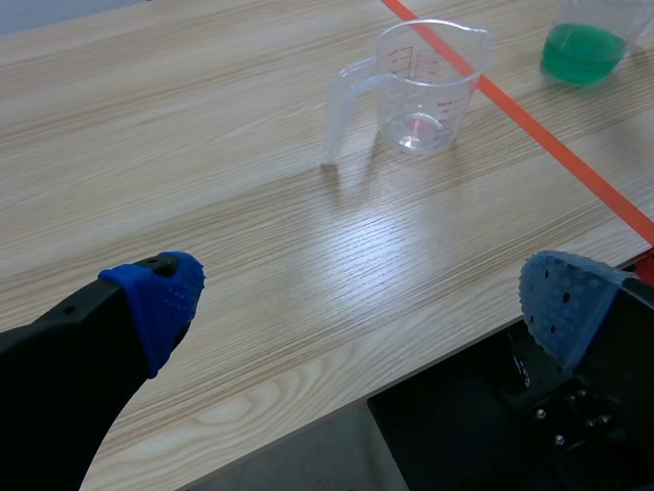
Operator: Looking at this photo, what's the depth of the empty measuring cup located at (x=419, y=92)? Use inches. Answer in a sentence.
Robot: I'd estimate 12.0 inches.
Operator: Work out which of the spot at pixel (x=541, y=168) and the spot at pixel (x=354, y=282) is closer to the camera. Answer in a sentence.
Robot: I'd say the spot at pixel (x=354, y=282).
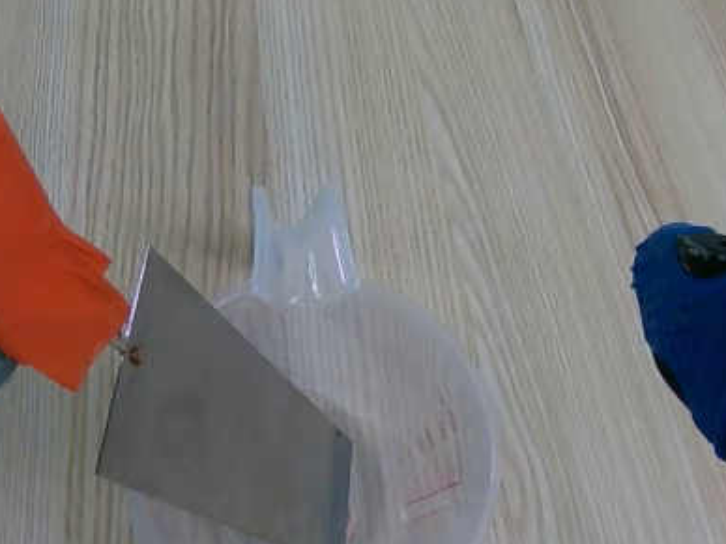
Operator: Looking at this photo, what's the depth of the spot at pixel (x=143, y=38)? Use inches. Answer in a sentence.
Robot: I'd estimate 13.2 inches.
Operator: Work out which of the spot at pixel (x=0, y=492) and the spot at pixel (x=249, y=191) is closer to the camera. Answer in a sentence.
Robot: I'd say the spot at pixel (x=0, y=492).
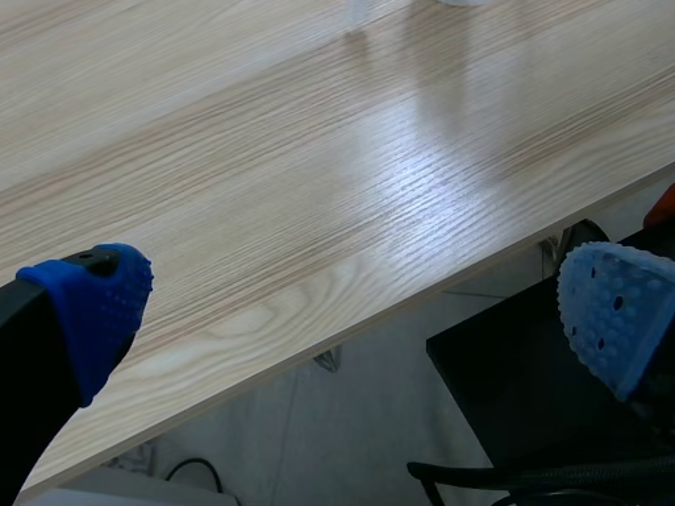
Operator: Looking at this photo, what's the depth of the black seat located at (x=548, y=407)? Use inches. Answer in a sentence.
Robot: I'd estimate 17.8 inches.
Operator: Work out which of the spot at pixel (x=526, y=49) and the spot at pixel (x=192, y=455) is closer to the camera. Answer in a sentence.
Robot: I'd say the spot at pixel (x=526, y=49).
